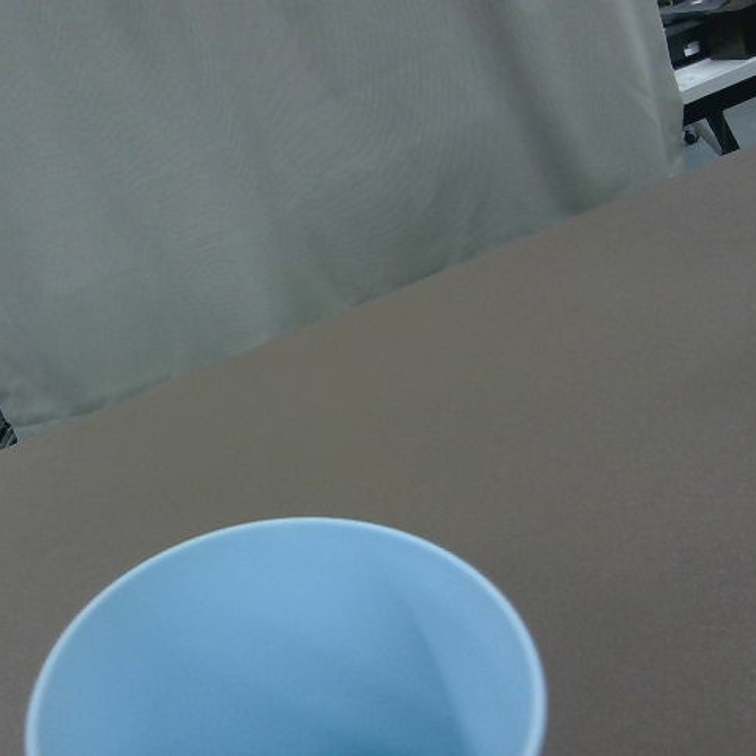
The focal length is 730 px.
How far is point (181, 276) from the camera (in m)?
1.043
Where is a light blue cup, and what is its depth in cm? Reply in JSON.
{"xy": [285, 646], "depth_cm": 16.9}
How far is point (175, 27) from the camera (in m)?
0.938
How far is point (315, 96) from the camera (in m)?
0.976
